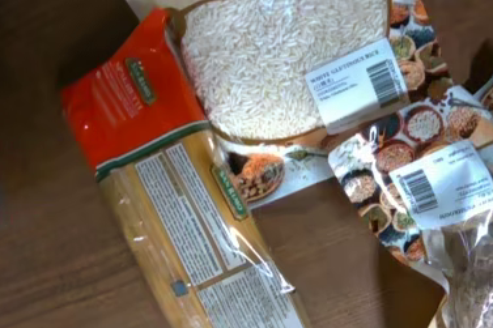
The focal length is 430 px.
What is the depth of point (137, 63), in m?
0.211
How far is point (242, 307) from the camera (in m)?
0.236
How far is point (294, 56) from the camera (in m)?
0.236
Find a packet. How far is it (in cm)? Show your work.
Pixel: (225, 298)
Opposite edges: (145, 277), (256, 226)
Span in the image = sqrt((256 - 145)^2 + (277 - 226)^2) = 122 px
Physical span ≈ 7.2 cm
Depth = focal length * physical span / span in the image = 430 * 7.2 / 122 = 25.4 cm
